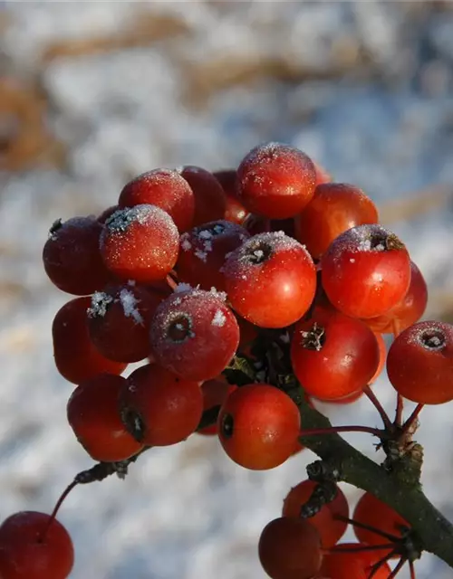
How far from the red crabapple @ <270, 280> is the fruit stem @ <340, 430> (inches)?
roughly 1.1in
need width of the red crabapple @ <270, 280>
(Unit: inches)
0.5in
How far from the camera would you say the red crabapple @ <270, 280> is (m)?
Estimated at 0.165m.
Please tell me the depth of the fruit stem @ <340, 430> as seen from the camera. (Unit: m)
0.177m.
